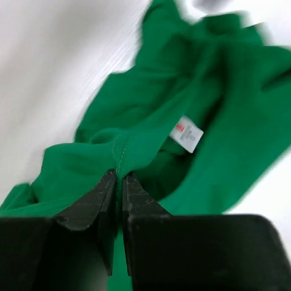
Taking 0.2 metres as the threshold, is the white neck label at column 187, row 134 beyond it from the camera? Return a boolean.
true

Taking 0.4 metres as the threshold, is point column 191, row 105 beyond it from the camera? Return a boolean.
false

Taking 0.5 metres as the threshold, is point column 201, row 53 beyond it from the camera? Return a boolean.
false

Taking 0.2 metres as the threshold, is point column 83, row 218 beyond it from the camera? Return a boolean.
false

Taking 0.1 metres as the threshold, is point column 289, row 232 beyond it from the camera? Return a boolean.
true

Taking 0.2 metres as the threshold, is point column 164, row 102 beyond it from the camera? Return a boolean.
true

